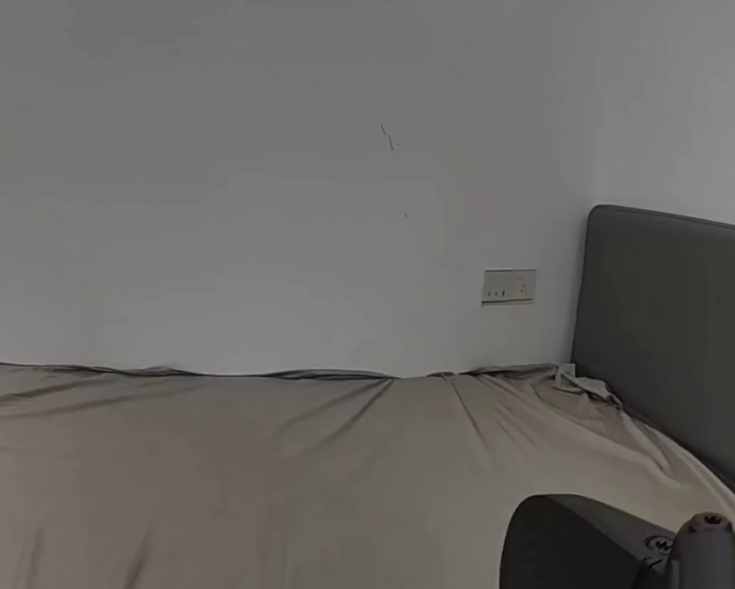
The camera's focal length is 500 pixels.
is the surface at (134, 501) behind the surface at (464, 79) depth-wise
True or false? False.
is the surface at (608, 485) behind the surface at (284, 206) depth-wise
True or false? False.
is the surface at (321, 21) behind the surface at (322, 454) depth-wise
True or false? True.
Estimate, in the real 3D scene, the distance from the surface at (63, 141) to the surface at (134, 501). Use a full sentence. The surface at (63, 141) and the surface at (134, 501) sit about 89.6 cm from each other.
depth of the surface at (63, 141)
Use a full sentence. The z-distance from the camera to the surface at (63, 141) is 105.0 cm.
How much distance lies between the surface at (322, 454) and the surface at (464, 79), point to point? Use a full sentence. Taking depth into account, the surface at (322, 454) and the surface at (464, 79) are 100.9 cm apart.
